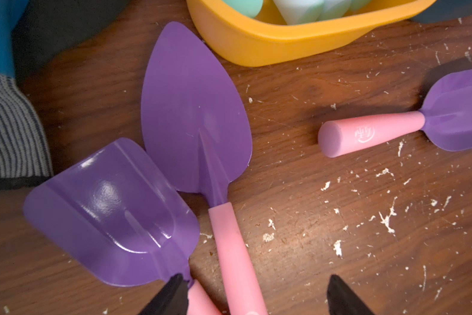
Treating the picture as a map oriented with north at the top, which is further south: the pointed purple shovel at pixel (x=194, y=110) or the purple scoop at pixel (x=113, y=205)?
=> the purple scoop
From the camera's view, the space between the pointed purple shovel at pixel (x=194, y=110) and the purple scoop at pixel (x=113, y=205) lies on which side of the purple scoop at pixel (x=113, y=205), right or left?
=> right
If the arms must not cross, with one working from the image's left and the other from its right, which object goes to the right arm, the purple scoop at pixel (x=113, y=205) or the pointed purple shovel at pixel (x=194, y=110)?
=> the pointed purple shovel
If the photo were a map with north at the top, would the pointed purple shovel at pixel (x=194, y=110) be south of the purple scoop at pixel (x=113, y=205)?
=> no
